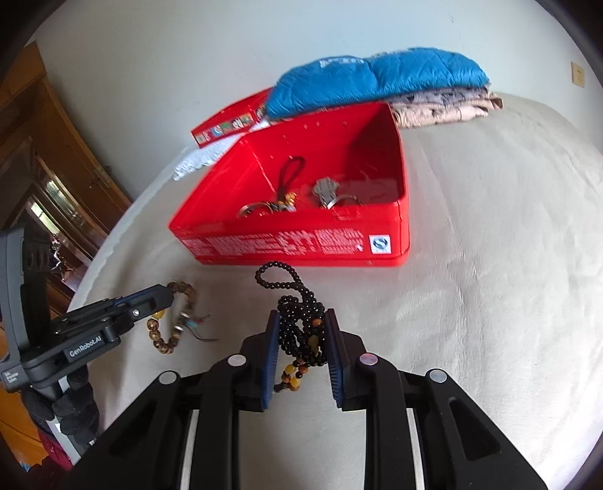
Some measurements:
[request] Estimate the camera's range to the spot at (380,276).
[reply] About 18.5 cm
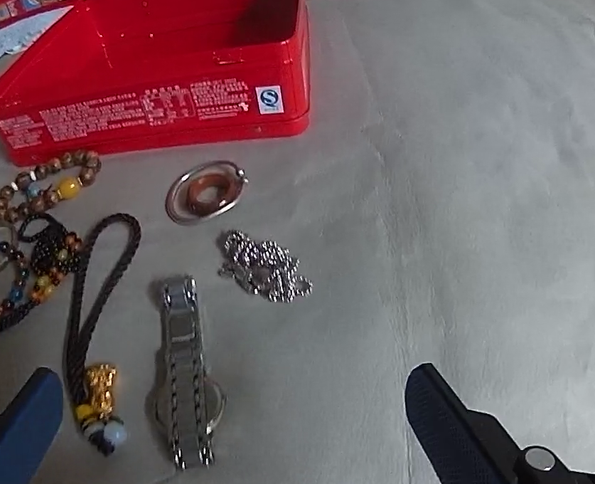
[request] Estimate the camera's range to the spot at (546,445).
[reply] About 14.8 cm
